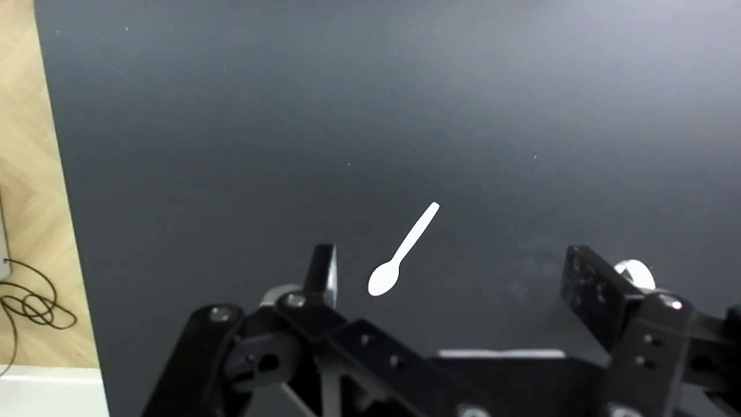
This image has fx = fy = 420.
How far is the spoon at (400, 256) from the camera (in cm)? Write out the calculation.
True size ≈ 14.0 cm
Endpoints: (370, 294), (437, 211)
Size in the image = sqrt((437 - 370)^2 + (294 - 211)^2) = 107 px
Depth = focal length * true size / size in the image = 420 * 14.0 / 107 = 55.0 cm
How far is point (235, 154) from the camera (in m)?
0.517
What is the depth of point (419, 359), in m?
0.086
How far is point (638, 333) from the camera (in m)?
0.095
